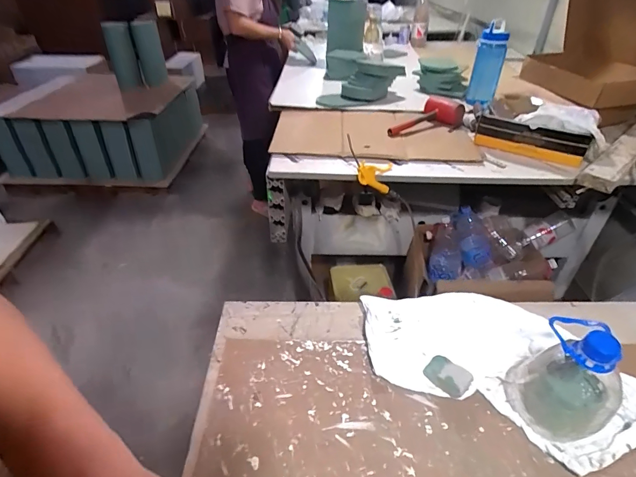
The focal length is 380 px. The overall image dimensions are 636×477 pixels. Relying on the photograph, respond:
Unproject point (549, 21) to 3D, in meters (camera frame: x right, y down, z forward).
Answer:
(1.167, -1.096, 1.895)

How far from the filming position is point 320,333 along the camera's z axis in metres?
0.568

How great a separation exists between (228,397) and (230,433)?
47mm

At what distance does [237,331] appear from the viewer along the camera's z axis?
0.571 meters

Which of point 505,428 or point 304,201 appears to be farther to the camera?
point 304,201

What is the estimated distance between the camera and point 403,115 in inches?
55.90

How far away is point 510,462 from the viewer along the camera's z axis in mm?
423

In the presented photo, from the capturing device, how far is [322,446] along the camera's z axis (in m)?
0.433

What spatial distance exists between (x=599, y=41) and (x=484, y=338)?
1387 mm

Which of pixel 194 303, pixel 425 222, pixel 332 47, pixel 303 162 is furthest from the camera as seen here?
pixel 194 303

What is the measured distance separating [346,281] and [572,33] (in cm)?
125.6

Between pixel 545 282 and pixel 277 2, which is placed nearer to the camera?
pixel 545 282

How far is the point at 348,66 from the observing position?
6.105 ft

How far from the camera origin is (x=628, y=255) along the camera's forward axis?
144.9cm

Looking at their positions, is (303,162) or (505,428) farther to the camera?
(303,162)

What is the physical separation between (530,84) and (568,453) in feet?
4.669

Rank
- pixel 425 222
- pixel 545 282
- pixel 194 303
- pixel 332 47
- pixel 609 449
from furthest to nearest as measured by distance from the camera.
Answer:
1. pixel 194 303
2. pixel 332 47
3. pixel 425 222
4. pixel 545 282
5. pixel 609 449

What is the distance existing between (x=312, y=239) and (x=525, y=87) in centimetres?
102.7

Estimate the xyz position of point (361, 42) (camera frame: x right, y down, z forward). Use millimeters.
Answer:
(208, -944, 1806)

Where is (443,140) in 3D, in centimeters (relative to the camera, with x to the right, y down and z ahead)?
(40.6, -31.8, 121.4)

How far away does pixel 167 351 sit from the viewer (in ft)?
6.197

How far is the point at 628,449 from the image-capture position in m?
0.429

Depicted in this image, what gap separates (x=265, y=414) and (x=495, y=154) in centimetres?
107.9
